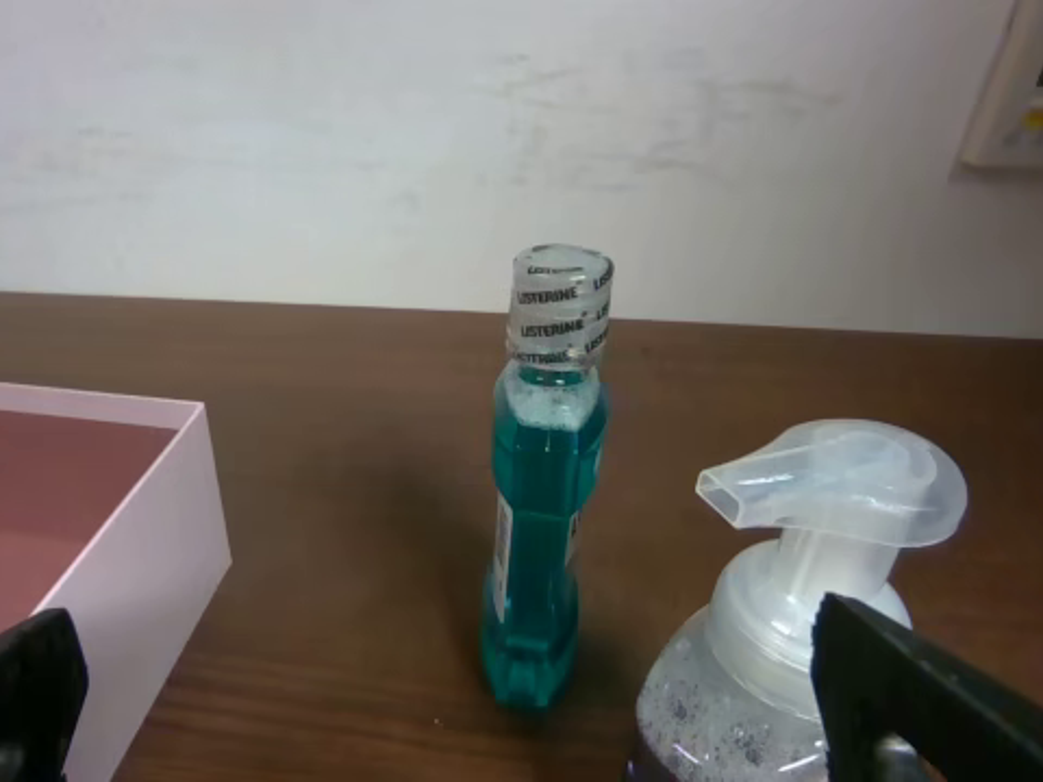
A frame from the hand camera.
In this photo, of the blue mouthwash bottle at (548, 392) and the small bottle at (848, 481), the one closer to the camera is the small bottle.
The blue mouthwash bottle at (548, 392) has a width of 3.2 cm.
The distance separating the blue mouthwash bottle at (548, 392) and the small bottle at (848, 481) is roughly 9.2 cm.
